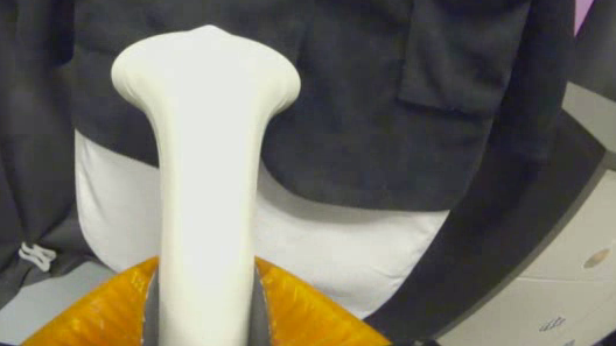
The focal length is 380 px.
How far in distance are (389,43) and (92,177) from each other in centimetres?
24.9

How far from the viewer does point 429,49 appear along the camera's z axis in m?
0.228

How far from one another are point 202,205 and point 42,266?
1.191 meters

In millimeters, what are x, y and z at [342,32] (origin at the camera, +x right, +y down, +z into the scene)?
(25, -100, 222)

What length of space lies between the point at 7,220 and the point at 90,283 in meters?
0.348

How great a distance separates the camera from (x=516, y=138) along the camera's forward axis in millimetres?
289

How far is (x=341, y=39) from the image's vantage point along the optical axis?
224mm

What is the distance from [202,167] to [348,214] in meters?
0.166

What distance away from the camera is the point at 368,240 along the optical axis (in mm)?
288

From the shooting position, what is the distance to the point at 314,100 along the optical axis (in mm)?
240

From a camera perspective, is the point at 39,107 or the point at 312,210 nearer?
the point at 312,210

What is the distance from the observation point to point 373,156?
255 millimetres

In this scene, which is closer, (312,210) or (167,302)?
(167,302)

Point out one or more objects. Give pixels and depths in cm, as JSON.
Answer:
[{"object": "steamer", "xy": [205, 153], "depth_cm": 13.3}]

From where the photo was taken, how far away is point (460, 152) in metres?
0.262

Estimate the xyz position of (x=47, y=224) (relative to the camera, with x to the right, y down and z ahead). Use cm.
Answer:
(-81.8, 23.1, 100.0)

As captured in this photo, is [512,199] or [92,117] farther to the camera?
[512,199]

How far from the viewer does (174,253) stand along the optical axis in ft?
0.397
